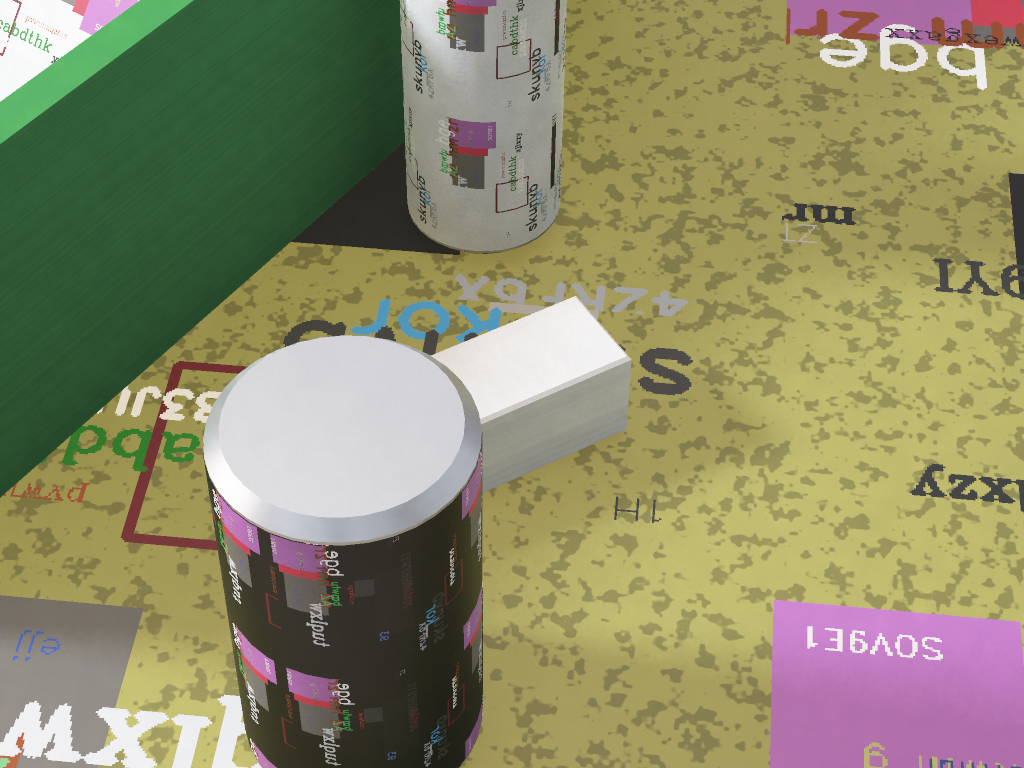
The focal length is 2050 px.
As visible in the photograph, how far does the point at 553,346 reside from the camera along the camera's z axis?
0.625 m

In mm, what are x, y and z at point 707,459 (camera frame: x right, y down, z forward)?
(61, 24, 639)

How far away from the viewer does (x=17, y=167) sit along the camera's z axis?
56.6 centimetres

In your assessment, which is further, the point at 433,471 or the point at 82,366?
the point at 82,366

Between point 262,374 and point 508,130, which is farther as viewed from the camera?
point 508,130

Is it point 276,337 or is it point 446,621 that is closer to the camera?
point 446,621

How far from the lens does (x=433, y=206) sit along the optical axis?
2.261 feet

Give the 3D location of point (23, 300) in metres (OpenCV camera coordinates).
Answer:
(-0.141, -0.024, 0.594)

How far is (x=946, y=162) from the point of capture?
0.738 metres

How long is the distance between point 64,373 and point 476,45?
0.530ft

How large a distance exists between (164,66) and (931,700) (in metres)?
0.287

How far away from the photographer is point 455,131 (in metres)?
0.660

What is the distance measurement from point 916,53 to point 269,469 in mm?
400

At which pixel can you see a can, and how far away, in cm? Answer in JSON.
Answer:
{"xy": [351, 554], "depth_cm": 46.7}

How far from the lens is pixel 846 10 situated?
80.0cm

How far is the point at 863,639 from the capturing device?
1.943 ft

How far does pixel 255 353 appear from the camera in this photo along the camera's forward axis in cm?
66.9

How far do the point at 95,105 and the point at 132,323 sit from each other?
0.087 metres
